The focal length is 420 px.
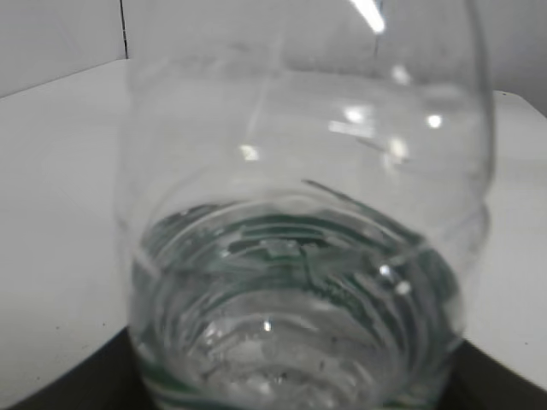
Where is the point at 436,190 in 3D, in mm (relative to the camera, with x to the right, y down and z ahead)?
(119, 0, 309)

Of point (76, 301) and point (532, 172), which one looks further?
point (532, 172)

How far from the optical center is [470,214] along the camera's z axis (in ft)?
0.92

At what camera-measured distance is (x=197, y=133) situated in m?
0.38

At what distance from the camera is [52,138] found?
36.5 centimetres

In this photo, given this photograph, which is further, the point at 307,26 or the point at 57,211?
the point at 307,26

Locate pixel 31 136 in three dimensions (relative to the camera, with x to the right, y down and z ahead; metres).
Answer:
(-0.210, -0.048, 0.368)

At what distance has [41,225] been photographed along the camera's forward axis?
0.26 meters

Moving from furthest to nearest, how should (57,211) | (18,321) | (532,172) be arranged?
1. (532,172)
2. (57,211)
3. (18,321)

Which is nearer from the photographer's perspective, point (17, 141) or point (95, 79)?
point (17, 141)

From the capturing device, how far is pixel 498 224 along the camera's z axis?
0.886 feet

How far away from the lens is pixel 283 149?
358 mm

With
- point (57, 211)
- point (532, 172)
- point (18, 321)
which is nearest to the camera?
point (18, 321)

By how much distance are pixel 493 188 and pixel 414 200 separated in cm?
6.3

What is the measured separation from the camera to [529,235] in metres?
0.26

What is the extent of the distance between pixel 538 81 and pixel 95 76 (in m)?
0.56

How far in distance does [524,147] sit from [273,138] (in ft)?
0.72

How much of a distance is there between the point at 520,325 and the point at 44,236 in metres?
0.26

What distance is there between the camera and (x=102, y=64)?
1.860ft

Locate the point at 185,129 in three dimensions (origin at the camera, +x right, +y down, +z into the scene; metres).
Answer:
(-0.080, -0.056, 0.381)

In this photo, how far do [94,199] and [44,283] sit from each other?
0.263 ft

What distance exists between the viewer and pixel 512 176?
0.33 metres

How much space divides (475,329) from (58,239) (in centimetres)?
22.7
